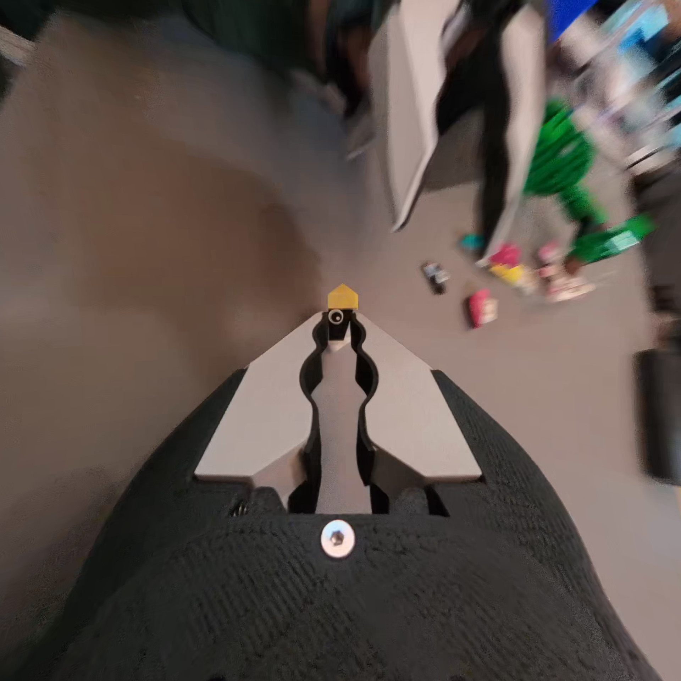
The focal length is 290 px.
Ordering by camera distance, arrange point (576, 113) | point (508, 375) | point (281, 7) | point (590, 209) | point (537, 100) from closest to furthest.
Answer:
point (537, 100), point (281, 7), point (508, 375), point (590, 209), point (576, 113)

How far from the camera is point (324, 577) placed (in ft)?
0.149

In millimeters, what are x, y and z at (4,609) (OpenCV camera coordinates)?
(-118, 95, 101)

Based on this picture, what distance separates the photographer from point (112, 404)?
12.6cm

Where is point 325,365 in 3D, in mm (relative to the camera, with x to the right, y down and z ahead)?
(-9, 15, 170)

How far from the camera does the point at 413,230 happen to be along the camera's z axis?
22.1 centimetres

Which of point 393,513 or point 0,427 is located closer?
point 393,513

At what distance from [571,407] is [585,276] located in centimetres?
15.1

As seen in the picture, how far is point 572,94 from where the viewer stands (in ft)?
1.267

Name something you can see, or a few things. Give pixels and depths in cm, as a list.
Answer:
- green lego plant [560, 162]: 24.6 cm

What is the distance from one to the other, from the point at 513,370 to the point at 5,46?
0.386 metres

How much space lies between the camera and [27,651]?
0.329ft

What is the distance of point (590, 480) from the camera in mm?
242

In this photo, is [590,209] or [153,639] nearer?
[153,639]

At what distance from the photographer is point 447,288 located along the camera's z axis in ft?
0.732

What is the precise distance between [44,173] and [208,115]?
9.1 centimetres

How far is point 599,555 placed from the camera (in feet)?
0.746

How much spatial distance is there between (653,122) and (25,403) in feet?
2.429
